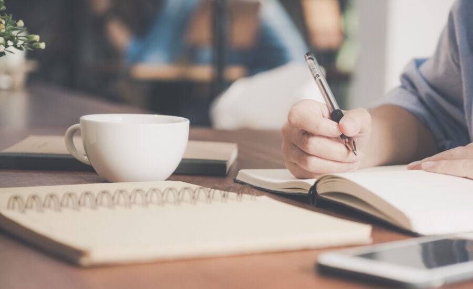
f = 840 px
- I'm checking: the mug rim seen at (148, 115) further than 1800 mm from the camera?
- no
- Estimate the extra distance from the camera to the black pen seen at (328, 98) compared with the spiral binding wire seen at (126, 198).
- approx. 146 mm
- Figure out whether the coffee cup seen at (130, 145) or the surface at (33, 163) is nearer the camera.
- the coffee cup seen at (130, 145)
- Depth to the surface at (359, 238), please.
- approx. 596 mm
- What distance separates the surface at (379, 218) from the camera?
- approx. 649 mm
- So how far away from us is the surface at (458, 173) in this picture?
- approx. 742 mm
